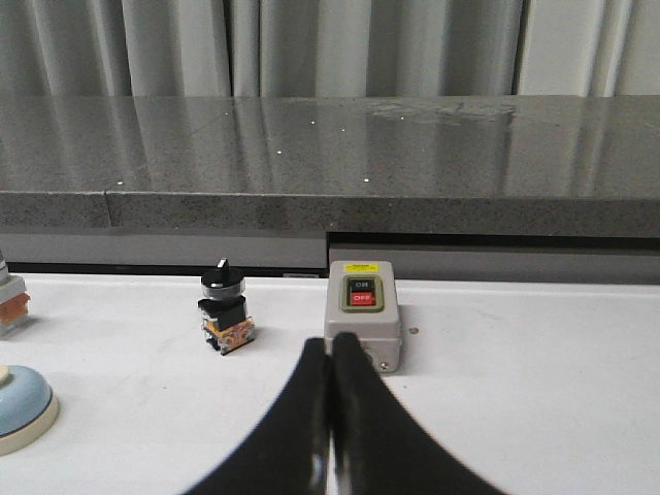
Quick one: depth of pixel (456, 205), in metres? 0.488
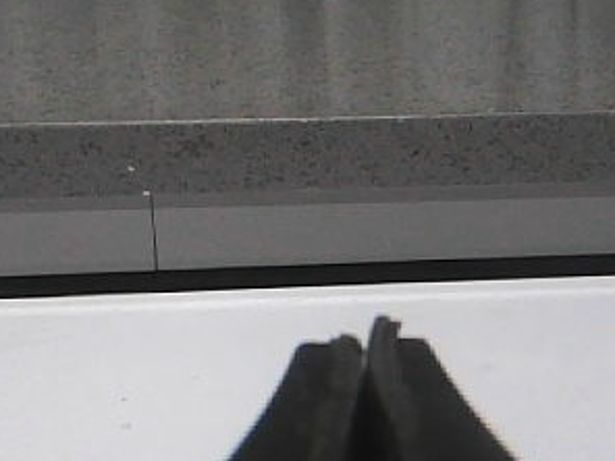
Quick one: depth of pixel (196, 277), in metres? 0.558
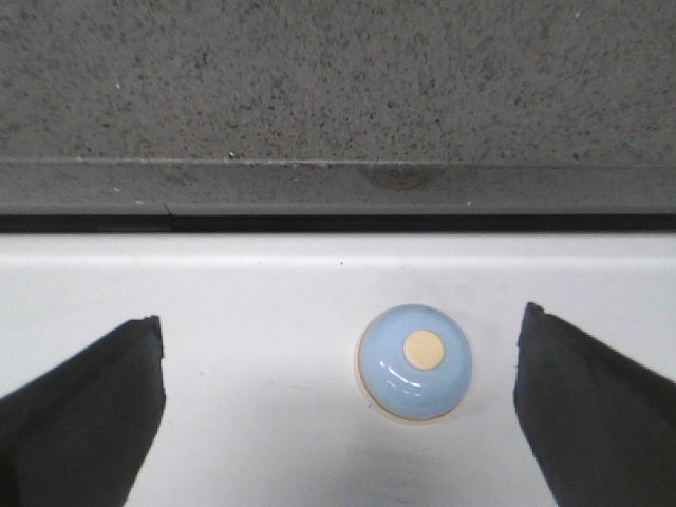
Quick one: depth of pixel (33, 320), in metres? 0.299
